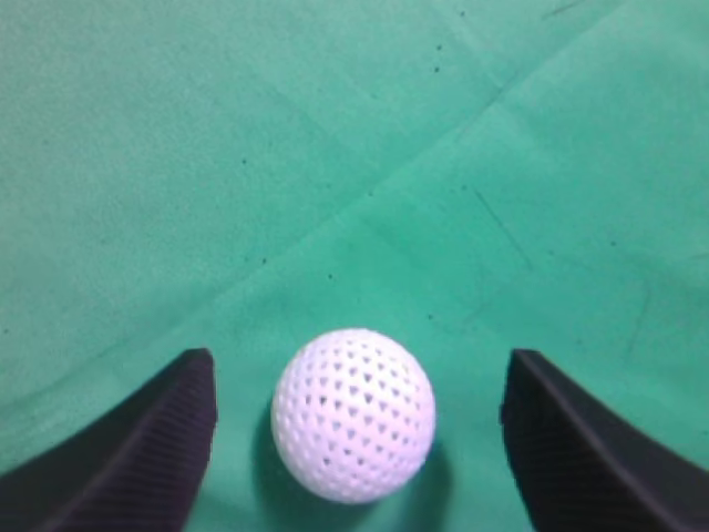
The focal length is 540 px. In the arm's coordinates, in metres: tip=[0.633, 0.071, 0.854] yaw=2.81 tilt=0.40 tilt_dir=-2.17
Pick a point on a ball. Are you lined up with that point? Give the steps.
Ball: pixel (352, 416)
Going straight down, the gripper lands at: (364, 391)
Gap right in the picture ≈ -0.002 m
Gap up in the picture ≈ -0.005 m
Picture right, in the arm's axes = (cos(yaw), sin(yaw)) = (cos(2.81), sin(2.81)) = (-0.946, 0.326)
Picture up, in the arm's axes = (-sin(yaw), cos(yaw)) = (-0.326, -0.946)
Move = gap right × picture right + gap up × picture up = -0.002 × (-0.946, 0.326) + (-0.005) × (-0.326, -0.946) = (0.004, 0.004) m
New position = tip + move = (0.633, 0.071) + (0.004, 0.004) = (0.637, 0.075) m
Length of the move = √(0.004² + 0.004²) = 0.006 m
Lined up (within 0.02 m)? 0.006 < 0.02, so yes
